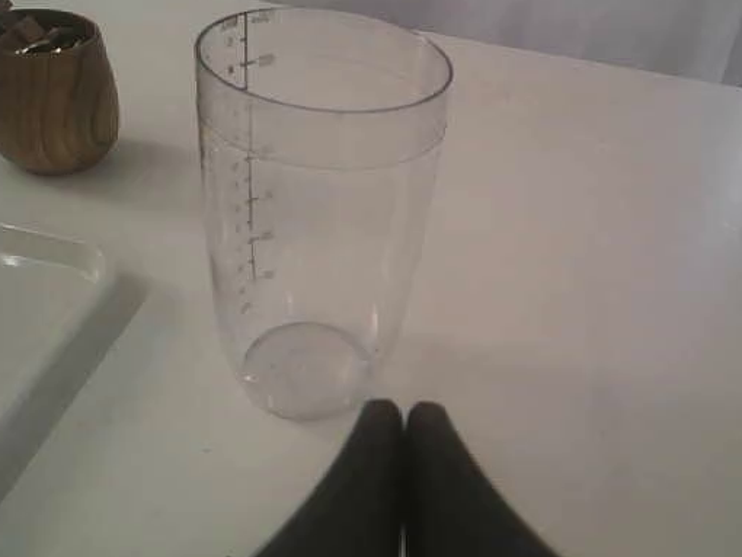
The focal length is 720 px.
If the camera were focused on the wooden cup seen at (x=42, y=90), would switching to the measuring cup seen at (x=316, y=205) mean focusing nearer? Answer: yes
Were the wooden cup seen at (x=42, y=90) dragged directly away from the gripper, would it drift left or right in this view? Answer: left
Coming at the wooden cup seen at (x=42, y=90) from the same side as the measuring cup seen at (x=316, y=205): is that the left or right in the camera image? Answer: right
